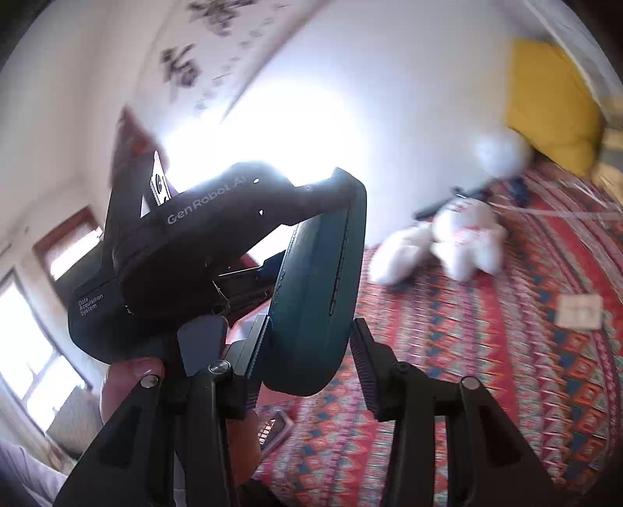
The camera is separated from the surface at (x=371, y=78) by 23 inches.
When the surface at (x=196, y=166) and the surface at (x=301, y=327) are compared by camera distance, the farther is the surface at (x=196, y=166).
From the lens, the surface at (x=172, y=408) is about 2 inches away.
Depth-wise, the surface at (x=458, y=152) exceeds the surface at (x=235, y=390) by 21 inches.
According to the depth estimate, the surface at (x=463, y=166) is 25 inches from the camera.
